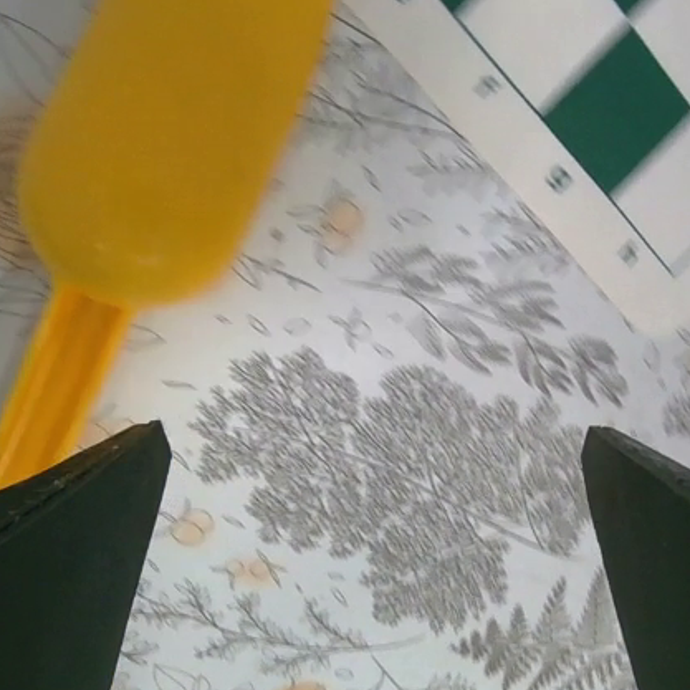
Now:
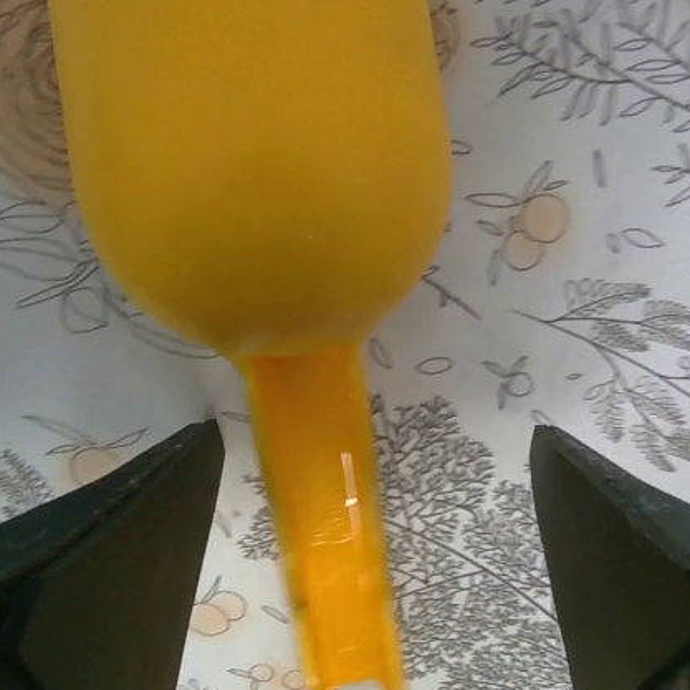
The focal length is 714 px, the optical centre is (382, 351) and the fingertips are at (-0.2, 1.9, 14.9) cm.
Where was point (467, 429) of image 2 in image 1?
[330, 365]
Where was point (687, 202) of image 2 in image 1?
[439, 188]
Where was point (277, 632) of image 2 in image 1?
[238, 536]
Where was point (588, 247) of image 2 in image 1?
[379, 229]
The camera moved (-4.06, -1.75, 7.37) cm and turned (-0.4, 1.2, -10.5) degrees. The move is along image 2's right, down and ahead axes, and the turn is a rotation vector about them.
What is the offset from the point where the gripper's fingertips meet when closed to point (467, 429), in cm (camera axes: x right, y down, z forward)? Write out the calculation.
Same point in image 1: (330, 365)
Lens distortion: small
Corrected for the turn = (330, 365) rotated by (0.4, -1.2, 10.5) degrees = (314, 349)
Parallax in x = 314 - 467 = -153 px
Pixels from centre = 314 - 382 = -68 px
Depth = (focal length * move right - pixels from centre * move ahead) / parallax = (714 * (-4.06) - (-68) * 7.37) / (-153) = (-2898.84 - (-501.16)) / (-153) = -2397.68 / (-153) = 15.7 cm
Right of the camera = (x - centre x) * depth / focal length = (467 - 382) * 15.7 / 714 = 1.9 cm
Down from the camera = (y - centre y) * depth / focal length = (429 - 351) * 15.7 / 714 = 1.7 cm
From the fingertips = (right, down, depth) - fingertips = (1.9, 1.7, 15.7) - (-0.2, 1.9, 14.9) = (2.1, -0.2, 0.8) cm
Would the fingertips close on that exact spot? maybe
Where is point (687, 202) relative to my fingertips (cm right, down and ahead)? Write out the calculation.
Same point in image 1: (439, 188)
Lens distortion: small
Corrected for the turn = (439, 188) rotated by (0.4, -1.2, 10.5) degrees = (453, 195)
Parallax in x = 453 - 687 = -234 px
Pixels from centre = 453 - 382 = 71 px
Depth = (focal length * move right - pixels from centre * move ahead) / parallax = (714 * (-4.06) - 71 * 7.37) / (-234) = (-2898.84 - 523.27) / (-234) = -3422.11 / (-234) = 14.6 cm
Right of the camera = (x - centre x) * depth / focal length = (687 - 382) * 14.6 / 714 = 6.2 cm
Down from the camera = (y - centre y) * depth / focal length = (202 - 351) * 14.6 / 714 = -3.0 cm
From the fingertips = (right, down, depth) - fingertips = (6.2, -3.0, 14.6) - (-0.2, 1.9, 14.9) = (6.4, -4.9, -0.3) cm
Would the fingertips close on that exact spot? no
